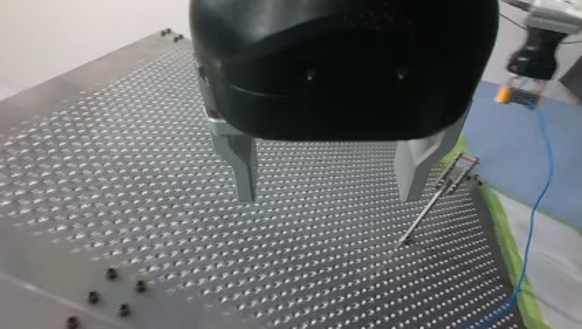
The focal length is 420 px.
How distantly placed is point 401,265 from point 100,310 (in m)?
0.410

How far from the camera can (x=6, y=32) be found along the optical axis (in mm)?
1532

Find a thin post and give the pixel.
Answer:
[428,209]

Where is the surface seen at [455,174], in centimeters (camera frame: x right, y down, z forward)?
(37.4, -0.6, 98.3)

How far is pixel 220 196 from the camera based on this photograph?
1.841ft

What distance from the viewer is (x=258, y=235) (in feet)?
1.755

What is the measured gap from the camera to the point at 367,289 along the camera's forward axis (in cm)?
53.7

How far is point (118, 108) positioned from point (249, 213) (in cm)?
25.4

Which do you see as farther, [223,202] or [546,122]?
[546,122]

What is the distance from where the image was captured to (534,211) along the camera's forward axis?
1005 mm

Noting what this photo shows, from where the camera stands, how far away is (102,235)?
41.2 cm

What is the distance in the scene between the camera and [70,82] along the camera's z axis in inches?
24.27

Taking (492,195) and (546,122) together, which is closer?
(492,195)

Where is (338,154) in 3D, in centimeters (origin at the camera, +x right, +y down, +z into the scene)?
(8.4, -4.6, 82.3)

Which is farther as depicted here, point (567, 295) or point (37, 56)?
point (37, 56)

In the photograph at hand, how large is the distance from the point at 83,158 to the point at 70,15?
3.971 feet

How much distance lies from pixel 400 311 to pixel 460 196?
1.459ft

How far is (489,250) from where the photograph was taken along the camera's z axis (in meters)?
0.759
